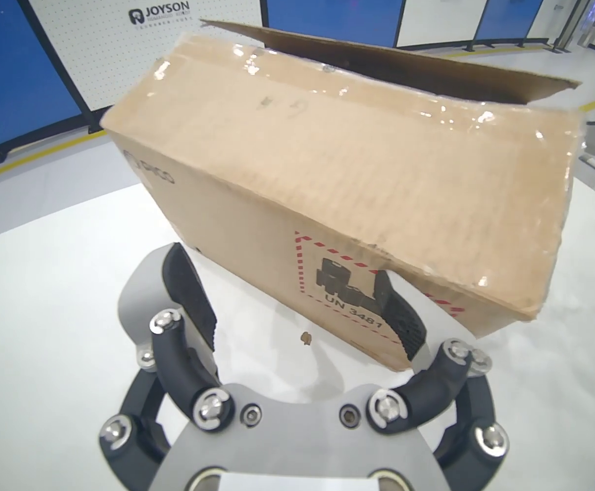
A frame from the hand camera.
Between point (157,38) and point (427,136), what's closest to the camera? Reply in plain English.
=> Of point (157,38) and point (427,136), nearest the camera position is point (427,136).
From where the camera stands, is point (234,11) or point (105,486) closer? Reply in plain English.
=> Between point (234,11) and point (105,486), the one more in the foreground is point (105,486).
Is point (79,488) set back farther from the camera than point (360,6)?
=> No.
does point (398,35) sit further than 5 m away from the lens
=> No.
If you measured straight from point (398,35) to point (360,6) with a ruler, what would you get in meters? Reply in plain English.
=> Going straight from point (398,35) to point (360,6) covers 0.59 m.
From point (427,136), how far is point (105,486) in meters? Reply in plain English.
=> Point (105,486) lies at a distance from point (427,136) of about 0.35 m.
